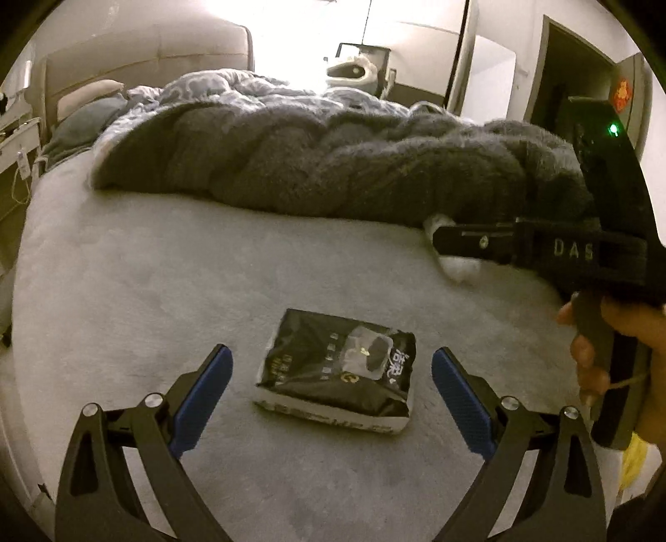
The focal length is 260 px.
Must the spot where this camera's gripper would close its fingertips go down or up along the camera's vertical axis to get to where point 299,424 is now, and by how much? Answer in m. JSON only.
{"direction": "down", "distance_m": 0.034}

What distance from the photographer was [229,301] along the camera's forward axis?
0.15m

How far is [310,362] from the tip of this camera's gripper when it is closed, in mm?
23

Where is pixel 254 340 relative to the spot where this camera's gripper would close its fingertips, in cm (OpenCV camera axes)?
(-4.2, 0.1, 0.3)

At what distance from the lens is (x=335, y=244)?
0.664 feet

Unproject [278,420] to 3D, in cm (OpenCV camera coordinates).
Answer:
(-2.5, 6.8, 10.4)

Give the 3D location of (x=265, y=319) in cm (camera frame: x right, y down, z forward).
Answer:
(-3.8, 2.6, 14.5)

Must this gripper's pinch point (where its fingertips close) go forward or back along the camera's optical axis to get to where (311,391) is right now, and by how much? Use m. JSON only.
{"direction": "back", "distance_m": 0.032}

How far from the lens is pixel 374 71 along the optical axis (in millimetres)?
1320

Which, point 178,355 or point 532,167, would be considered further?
point 532,167

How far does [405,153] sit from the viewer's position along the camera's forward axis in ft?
0.68

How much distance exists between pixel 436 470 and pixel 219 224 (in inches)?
9.24

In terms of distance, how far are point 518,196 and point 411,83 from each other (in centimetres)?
188.5

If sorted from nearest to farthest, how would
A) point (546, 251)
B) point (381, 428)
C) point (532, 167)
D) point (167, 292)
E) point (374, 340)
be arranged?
point (546, 251) → point (381, 428) → point (374, 340) → point (167, 292) → point (532, 167)

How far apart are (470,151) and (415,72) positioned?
188.8cm

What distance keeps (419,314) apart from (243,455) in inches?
5.26

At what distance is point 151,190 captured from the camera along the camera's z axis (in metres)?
0.24

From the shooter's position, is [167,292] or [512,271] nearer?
[167,292]

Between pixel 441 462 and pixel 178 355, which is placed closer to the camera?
pixel 441 462

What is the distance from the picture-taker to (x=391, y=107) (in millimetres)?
944

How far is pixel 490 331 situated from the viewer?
0.16 m

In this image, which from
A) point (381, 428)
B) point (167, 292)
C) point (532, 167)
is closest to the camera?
point (381, 428)

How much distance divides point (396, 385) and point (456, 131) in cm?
36.2

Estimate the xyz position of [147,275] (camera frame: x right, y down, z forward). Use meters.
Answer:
(-0.136, 0.000, 0.154)

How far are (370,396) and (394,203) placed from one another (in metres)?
0.17

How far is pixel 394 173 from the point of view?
0.21 m

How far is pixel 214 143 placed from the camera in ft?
0.67
